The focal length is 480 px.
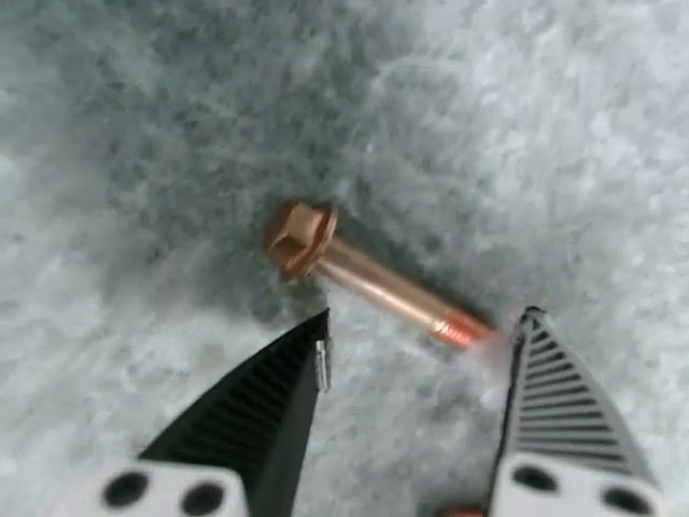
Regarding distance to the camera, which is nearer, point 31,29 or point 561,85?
point 31,29

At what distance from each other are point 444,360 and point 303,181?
66 millimetres

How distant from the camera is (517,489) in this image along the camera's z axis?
0.232 ft

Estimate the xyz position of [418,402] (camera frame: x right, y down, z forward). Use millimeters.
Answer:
(22, 42, 142)

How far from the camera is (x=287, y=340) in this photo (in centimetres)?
11.6

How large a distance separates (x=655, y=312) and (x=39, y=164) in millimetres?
177

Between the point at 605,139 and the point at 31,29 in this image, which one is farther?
the point at 605,139

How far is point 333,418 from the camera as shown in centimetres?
13.6

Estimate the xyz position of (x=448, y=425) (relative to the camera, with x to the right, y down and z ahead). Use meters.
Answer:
(0.032, 0.050, 0.147)

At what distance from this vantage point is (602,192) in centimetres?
14.0

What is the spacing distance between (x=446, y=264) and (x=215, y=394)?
6.9cm

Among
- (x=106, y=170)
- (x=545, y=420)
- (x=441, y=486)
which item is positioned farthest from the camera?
(x=441, y=486)

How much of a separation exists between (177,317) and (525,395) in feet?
0.27

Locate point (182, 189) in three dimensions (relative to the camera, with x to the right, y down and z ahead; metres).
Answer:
(-0.037, -0.016, 0.112)

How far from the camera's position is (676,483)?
17.9cm

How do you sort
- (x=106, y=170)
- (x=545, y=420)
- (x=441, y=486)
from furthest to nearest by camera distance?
(x=441, y=486)
(x=106, y=170)
(x=545, y=420)

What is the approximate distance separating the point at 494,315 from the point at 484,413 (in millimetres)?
32

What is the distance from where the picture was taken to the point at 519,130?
129 mm

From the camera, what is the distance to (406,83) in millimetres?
119

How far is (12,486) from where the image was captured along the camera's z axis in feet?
0.39

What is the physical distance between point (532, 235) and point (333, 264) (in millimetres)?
59

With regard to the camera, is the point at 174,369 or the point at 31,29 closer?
the point at 31,29

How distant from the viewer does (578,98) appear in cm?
13.1
